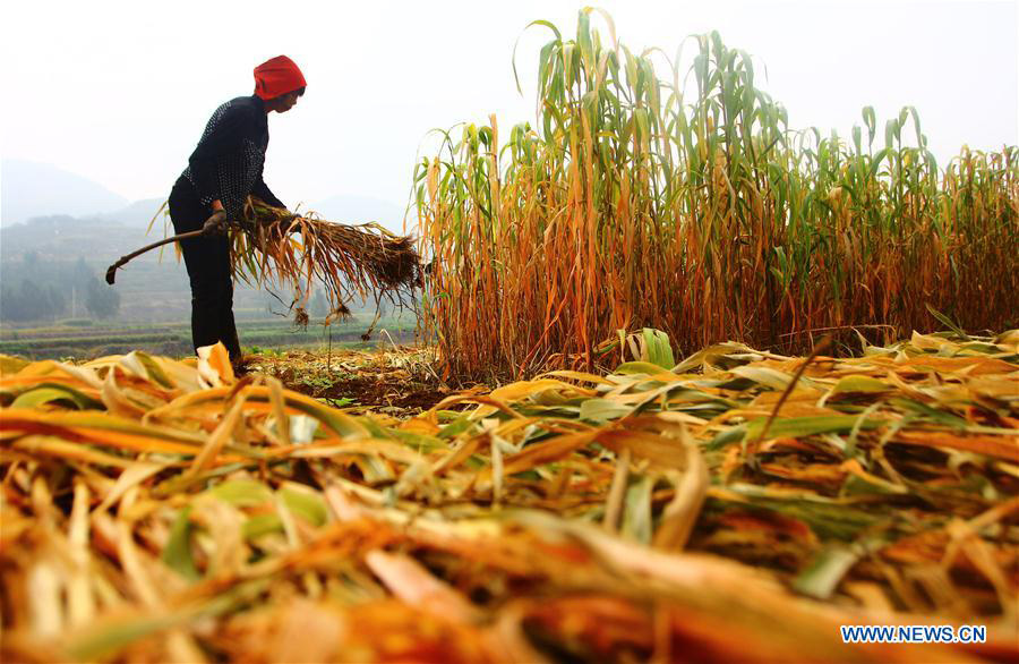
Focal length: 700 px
The span of the farmer at (227, 194) from edge to edge is 0.52 metres.
Judging from the image, the dark trousers at (206, 271) is about 0.90 metres long.
Along the camera's viewing axis, the dark trousers at (206, 271) is 3.31 metres out.
